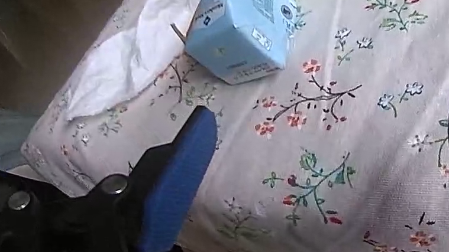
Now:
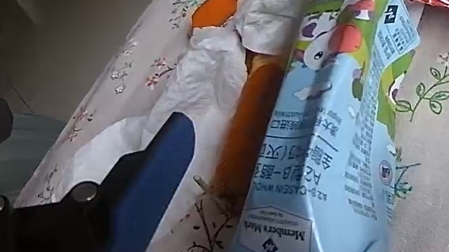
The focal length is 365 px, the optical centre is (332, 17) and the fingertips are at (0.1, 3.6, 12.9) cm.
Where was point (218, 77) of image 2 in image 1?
out of view
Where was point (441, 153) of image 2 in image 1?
[325, 4]
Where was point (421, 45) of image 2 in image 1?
out of view
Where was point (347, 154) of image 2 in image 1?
out of view
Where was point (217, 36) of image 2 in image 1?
out of view
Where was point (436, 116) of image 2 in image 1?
out of view
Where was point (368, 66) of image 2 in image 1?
out of view
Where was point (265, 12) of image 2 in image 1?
out of view
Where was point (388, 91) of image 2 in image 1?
out of view
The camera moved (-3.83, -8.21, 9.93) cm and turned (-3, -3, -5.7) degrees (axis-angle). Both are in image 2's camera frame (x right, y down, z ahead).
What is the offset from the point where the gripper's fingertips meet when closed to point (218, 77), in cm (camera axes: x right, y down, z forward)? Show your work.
Same point in image 1: out of view, so can't triangulate
Depth by eye: about 18.2 cm
Right of the camera: about -5.9 cm
Down from the camera: about 3.1 cm
From the fingertips = (right, down, depth) - fingertips = (-5.9, 3.1, 18.2) - (0.1, 3.6, 12.9) = (-6.0, -0.5, 5.3) cm
Between the fingers? no
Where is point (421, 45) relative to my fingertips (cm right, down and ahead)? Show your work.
Same point in image 1: out of view, so can't triangulate
Depth by eye: about 19.6 cm
Right of the camera = (x - centre x) * depth / focal length = (421 - 332) * 19.6 / 365 = 4.8 cm
Down from the camera = (y - centre y) * depth / focal length = (45 - 17) * 19.6 / 365 = 1.5 cm
From the fingertips = (right, down, depth) - fingertips = (4.8, 1.5, 19.6) - (0.1, 3.6, 12.9) = (4.7, -2.1, 6.7) cm
Between the fingers? no
